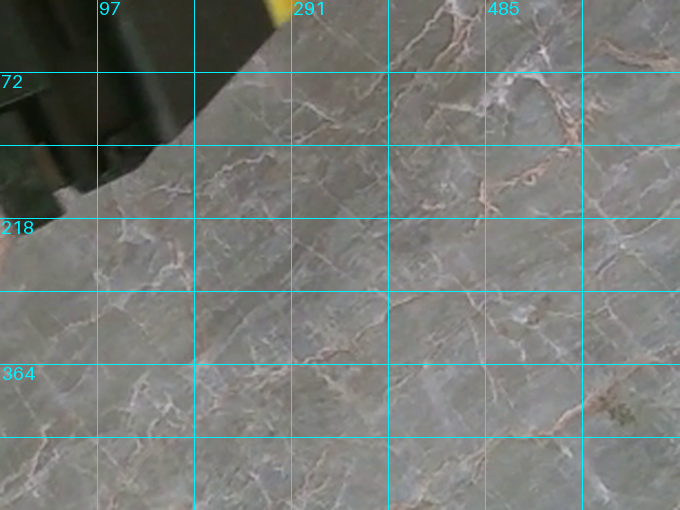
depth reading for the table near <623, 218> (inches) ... 10
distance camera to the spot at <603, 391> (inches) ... 10
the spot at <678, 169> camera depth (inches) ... 10
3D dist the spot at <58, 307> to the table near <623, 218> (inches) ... 8
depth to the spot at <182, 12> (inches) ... 7
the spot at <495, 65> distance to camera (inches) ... 10
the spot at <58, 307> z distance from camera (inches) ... 13
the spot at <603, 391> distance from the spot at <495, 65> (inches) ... 4
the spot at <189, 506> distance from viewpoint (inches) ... 12
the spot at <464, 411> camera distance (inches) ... 10
